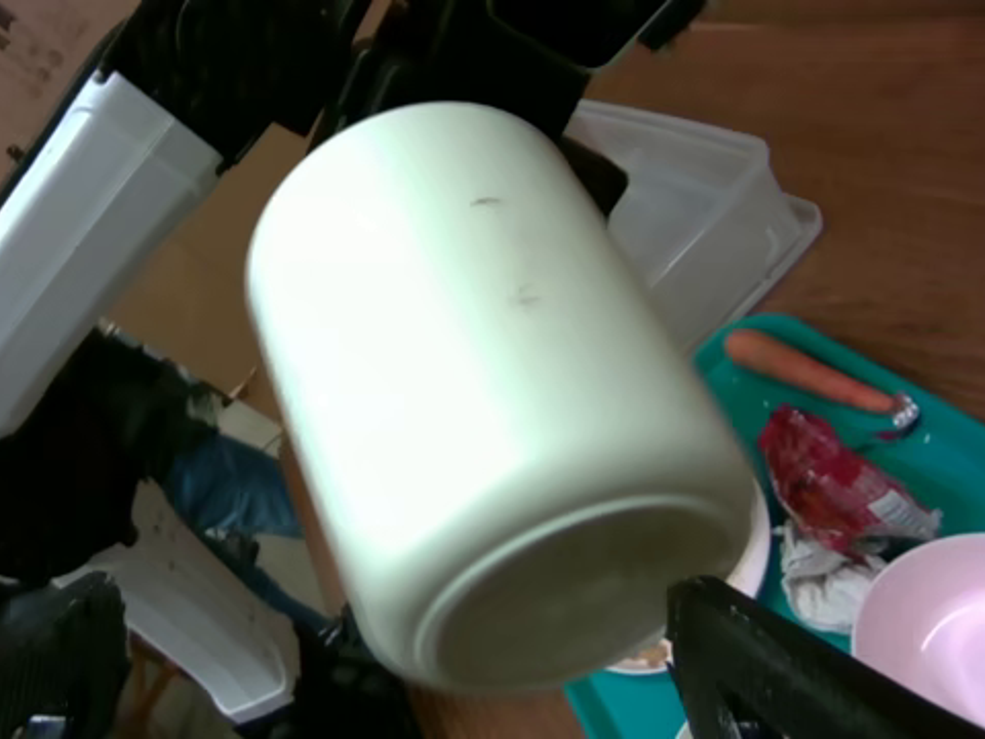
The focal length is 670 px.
1. Is it true that the part of the teal tray near (967, 471) is anywhere but the right half of the image?
No
2. The teal tray near (967, 471) would fall on which page of a book spread, left or right, if the image is printed mirrored?
Left
3. Would telling the robot to swing its gripper leftward in the camera frame send it toward it or away from it, with respect to the red wrapper near (852, 510)?
Away from it
